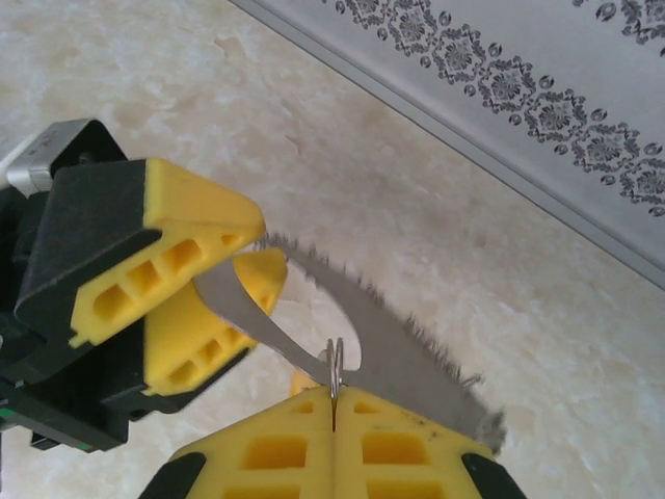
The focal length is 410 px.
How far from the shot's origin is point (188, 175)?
0.416 feet

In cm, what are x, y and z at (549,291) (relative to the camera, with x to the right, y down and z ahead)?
(22.9, 4.0, 43.0)

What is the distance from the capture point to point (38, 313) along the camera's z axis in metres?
0.10

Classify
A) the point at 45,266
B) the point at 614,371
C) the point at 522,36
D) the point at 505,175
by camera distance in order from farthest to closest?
the point at 505,175
the point at 614,371
the point at 522,36
the point at 45,266

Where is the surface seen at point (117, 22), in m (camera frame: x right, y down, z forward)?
(-0.254, -0.274, 0.479)

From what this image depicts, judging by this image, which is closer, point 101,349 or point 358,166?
point 101,349

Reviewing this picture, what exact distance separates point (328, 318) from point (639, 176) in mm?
350

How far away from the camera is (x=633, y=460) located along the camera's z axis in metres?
0.38

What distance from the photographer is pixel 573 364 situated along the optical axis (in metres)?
0.41

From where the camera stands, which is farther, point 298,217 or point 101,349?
point 298,217

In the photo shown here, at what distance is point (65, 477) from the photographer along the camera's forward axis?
1.039ft

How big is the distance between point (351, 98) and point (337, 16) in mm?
101

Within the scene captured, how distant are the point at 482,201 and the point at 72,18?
519mm

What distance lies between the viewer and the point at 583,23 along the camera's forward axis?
13.56 inches

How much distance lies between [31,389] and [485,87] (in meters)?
0.47

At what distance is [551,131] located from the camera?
1.432ft

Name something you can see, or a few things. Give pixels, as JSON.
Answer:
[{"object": "thin wire", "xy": [335, 359]}]

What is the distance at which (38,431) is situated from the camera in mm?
128
